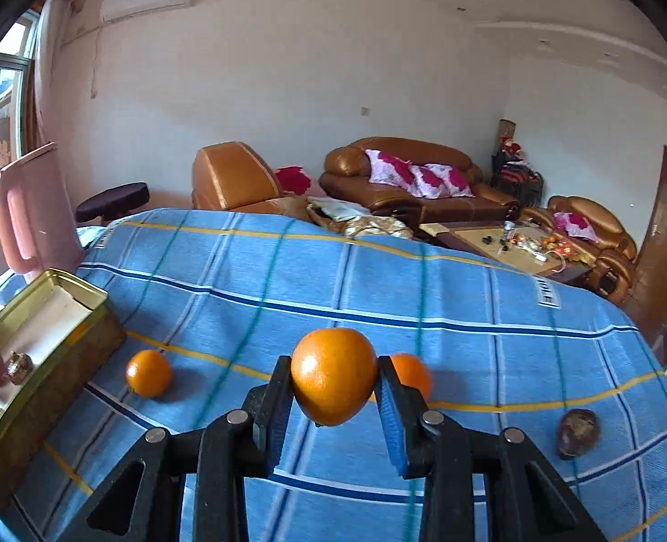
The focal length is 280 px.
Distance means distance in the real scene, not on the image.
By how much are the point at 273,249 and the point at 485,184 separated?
353.1cm

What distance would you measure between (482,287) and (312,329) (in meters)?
0.178

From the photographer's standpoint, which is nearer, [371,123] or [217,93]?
[217,93]

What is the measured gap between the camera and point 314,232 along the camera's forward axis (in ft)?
0.993

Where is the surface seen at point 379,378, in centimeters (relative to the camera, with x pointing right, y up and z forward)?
(1.8, -4.1, 10.1)

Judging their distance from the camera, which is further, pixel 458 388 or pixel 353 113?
pixel 353 113

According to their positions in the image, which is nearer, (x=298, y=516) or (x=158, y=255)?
(x=298, y=516)

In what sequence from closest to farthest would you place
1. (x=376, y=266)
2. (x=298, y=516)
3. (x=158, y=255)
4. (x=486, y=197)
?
(x=298, y=516), (x=376, y=266), (x=158, y=255), (x=486, y=197)

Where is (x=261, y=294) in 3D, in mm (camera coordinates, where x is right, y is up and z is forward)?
(-73, -23, 277)

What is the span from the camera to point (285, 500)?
12.4 cm

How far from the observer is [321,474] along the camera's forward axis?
0.142 metres

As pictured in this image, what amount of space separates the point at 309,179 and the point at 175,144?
1222 millimetres

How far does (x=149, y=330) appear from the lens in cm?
23.9

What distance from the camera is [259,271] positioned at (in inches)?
11.30

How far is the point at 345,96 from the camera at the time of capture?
231.4cm

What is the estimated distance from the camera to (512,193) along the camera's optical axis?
296.4 cm

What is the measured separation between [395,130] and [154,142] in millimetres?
2369

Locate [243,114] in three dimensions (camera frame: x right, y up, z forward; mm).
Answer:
(-767, 1361, 2035)

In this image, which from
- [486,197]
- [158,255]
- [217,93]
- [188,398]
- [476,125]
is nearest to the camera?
[188,398]

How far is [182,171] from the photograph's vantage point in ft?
6.667

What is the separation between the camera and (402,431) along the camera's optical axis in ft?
0.221

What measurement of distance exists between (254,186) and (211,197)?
0.822 ft

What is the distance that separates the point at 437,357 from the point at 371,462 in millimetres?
110
